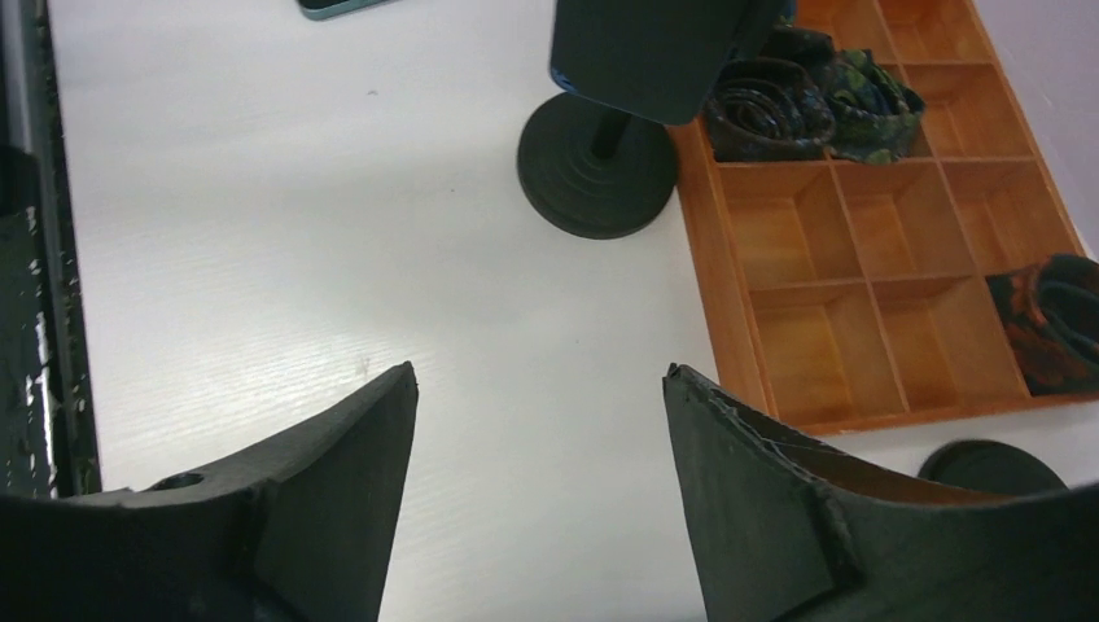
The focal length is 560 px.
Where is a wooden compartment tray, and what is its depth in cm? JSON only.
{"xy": [849, 252], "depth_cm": 35.8}
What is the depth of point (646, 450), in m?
0.342
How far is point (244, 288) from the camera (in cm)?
33.8
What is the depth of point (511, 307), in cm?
35.8
